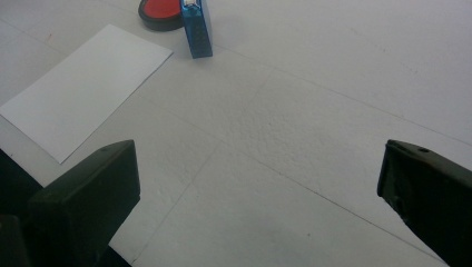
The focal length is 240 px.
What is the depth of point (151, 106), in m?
0.23
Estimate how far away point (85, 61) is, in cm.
26.3
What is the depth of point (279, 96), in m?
0.22
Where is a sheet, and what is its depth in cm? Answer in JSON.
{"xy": [84, 90], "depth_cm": 24.3}
